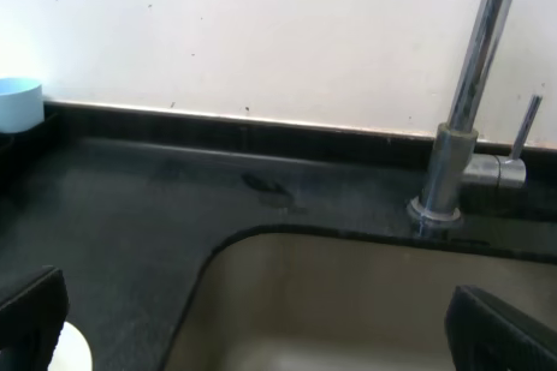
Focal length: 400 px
I need to line up with the faucet. How far sideways?
19.4 cm to the right
please estimate depth for the faucet
38.4 cm
